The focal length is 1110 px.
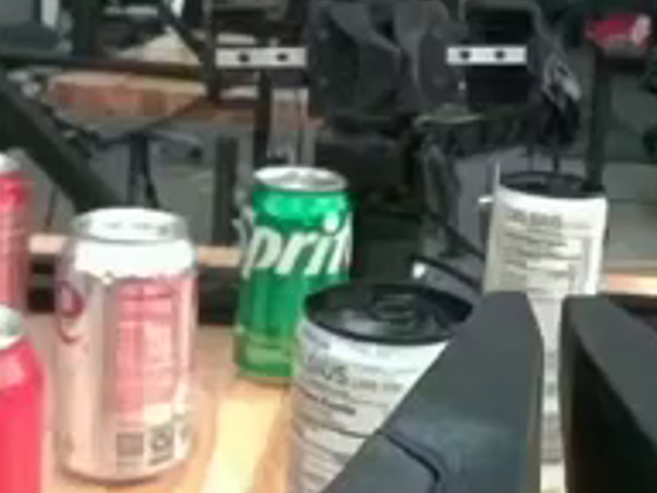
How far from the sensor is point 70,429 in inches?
23.99

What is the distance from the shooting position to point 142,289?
1.907 feet

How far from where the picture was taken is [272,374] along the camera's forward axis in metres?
0.735

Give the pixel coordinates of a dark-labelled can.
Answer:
(374, 388)

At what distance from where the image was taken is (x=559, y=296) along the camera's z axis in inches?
22.05

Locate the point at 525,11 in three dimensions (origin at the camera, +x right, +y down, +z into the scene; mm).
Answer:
(112, -132, 607)

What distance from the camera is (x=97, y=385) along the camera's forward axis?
1.949 ft

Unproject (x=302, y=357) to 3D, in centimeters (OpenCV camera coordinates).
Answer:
(-0.6, 3.4, 35.0)

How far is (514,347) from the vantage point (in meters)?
0.090

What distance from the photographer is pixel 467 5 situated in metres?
0.604

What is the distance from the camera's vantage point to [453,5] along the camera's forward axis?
0.597 m
